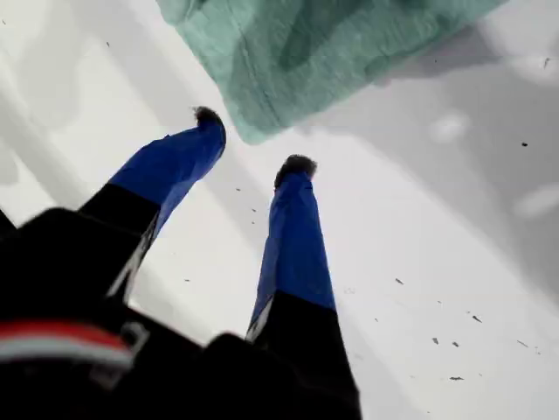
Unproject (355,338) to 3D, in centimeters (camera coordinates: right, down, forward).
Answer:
(4.9, 7.9, 26.4)

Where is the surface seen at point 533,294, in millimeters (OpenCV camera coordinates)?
(109, 36, 184)

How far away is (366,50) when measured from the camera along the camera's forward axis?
16.1 centimetres

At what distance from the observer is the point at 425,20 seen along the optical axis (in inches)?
5.74

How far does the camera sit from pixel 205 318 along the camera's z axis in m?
0.367

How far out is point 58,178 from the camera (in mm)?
374

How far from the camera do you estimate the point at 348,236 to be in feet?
0.728

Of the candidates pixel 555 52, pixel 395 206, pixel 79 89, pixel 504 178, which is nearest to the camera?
pixel 555 52

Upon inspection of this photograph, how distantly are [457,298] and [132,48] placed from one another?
211 mm

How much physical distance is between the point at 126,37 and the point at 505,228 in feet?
0.679

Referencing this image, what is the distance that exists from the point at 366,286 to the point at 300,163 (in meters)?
0.078

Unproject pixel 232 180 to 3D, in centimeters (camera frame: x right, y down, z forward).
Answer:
(-2.6, -1.7, 24.9)

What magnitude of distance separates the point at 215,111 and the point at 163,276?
0.189 meters

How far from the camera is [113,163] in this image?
30.9 centimetres

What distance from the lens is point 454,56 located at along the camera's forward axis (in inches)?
5.87

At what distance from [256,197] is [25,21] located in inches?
7.38

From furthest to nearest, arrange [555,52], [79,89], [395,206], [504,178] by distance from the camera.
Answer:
1. [79,89]
2. [395,206]
3. [504,178]
4. [555,52]

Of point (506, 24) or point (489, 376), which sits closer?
point (506, 24)

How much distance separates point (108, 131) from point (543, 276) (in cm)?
26.2

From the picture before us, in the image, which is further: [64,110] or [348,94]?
[64,110]

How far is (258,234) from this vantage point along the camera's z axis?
26.4 cm

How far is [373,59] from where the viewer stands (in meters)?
0.163

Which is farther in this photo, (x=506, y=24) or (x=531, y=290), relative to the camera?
(x=531, y=290)
